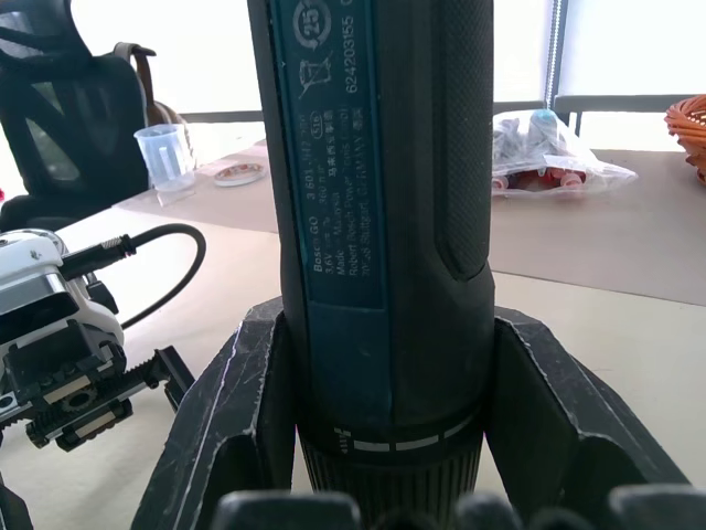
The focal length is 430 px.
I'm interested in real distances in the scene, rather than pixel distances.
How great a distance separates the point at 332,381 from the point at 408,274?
0.075 ft

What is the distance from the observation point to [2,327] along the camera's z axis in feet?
0.56

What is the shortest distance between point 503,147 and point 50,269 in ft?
1.57

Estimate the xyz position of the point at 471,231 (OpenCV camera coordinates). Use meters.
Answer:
(0.018, -0.004, 0.065)

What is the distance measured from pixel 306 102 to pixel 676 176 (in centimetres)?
62.9

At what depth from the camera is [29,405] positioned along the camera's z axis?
18.6 centimetres

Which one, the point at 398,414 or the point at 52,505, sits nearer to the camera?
the point at 398,414

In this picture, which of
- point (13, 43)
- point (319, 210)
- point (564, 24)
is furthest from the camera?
point (13, 43)

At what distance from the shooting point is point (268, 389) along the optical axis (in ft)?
0.20

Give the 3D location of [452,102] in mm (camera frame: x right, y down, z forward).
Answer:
(14, -22, 59)

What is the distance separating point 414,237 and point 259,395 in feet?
0.10

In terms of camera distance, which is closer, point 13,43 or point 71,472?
point 71,472

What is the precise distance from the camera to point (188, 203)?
668mm

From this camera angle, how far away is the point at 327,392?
0.238ft

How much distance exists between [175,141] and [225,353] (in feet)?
2.33

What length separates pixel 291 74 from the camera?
0.06 m

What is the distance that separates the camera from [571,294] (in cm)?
34.3

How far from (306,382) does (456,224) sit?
0.121 ft

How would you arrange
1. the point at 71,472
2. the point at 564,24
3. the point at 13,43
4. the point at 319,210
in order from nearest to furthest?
the point at 319,210, the point at 71,472, the point at 564,24, the point at 13,43

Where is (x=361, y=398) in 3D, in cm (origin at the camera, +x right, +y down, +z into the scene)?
(0.1, 2.2, 7.0)

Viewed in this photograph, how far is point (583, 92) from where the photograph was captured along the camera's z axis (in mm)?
823

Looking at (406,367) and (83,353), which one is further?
(83,353)

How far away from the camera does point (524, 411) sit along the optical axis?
6.8cm
